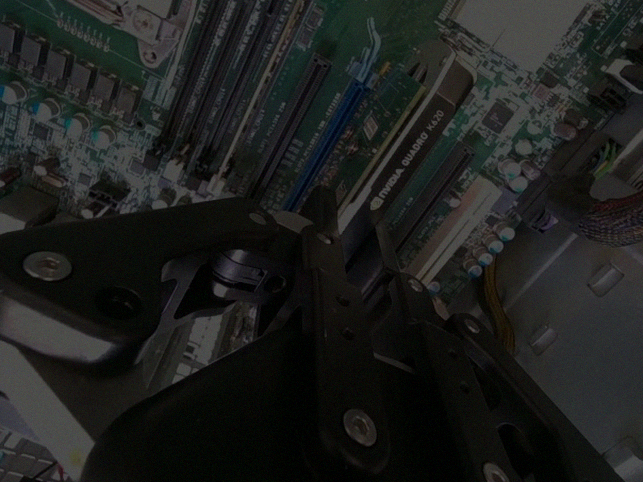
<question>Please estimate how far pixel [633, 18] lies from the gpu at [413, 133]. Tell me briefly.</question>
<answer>They're about 13.3 centimetres apart.</answer>
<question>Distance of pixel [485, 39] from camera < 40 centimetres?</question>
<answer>yes</answer>
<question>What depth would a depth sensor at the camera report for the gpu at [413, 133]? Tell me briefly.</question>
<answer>That's 13.2 centimetres.</answer>
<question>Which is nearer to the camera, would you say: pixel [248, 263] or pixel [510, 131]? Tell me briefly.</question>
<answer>The closer one is pixel [248, 263].</answer>
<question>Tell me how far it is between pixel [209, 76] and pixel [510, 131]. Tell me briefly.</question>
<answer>approx 14.5 centimetres</answer>
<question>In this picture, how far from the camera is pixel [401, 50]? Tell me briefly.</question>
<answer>Maybe 18.5 centimetres.</answer>
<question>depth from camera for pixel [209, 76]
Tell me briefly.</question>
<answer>18.9 centimetres or so.</answer>
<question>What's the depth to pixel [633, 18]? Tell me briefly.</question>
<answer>17.9 centimetres, roughly.</answer>
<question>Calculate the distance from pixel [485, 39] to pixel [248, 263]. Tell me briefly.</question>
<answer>~14.9 centimetres</answer>
